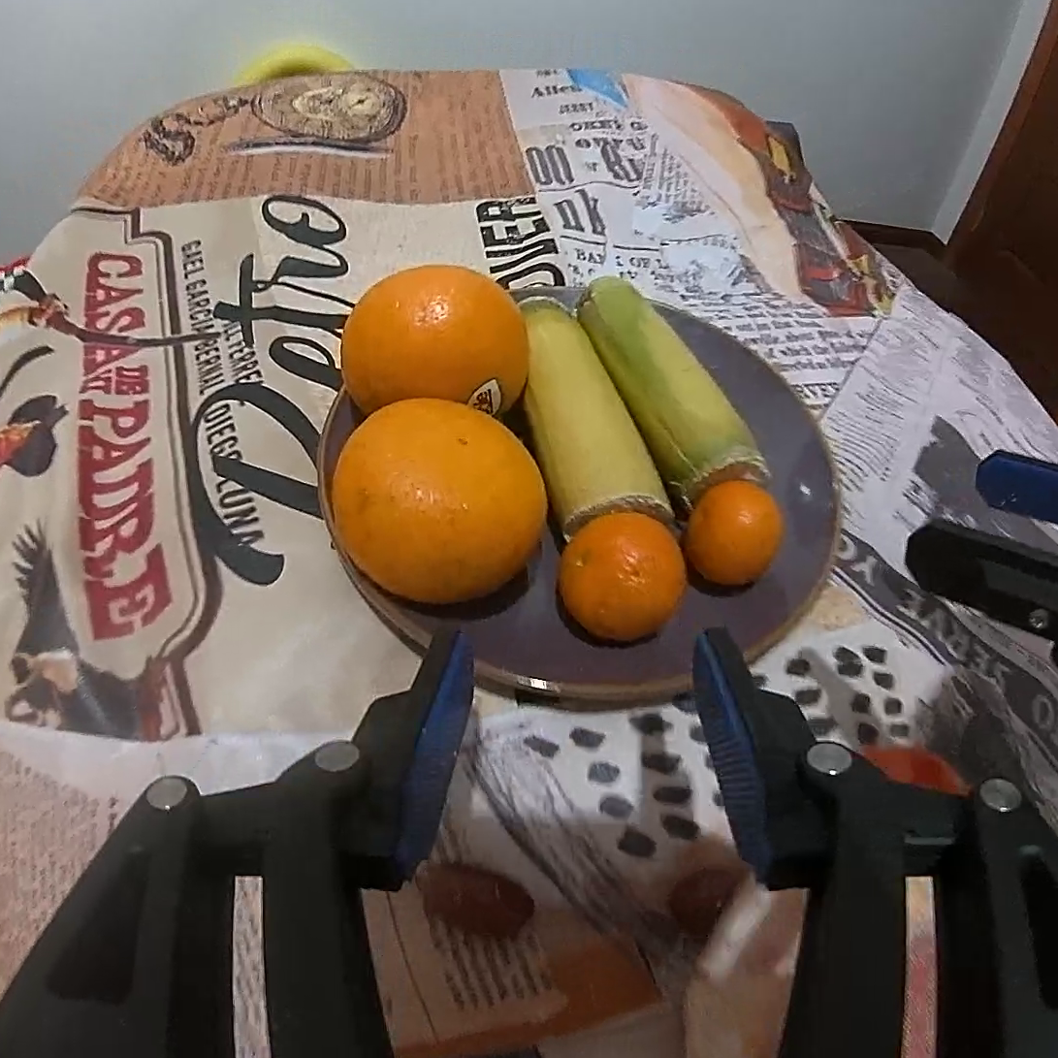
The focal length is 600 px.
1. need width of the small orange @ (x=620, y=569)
I'd estimate 3.7 centimeters.
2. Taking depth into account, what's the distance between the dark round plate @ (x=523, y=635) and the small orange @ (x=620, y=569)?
Approximately 3.7 centimeters.
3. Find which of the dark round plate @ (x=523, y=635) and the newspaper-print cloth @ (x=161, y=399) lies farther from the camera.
The newspaper-print cloth is more distant.
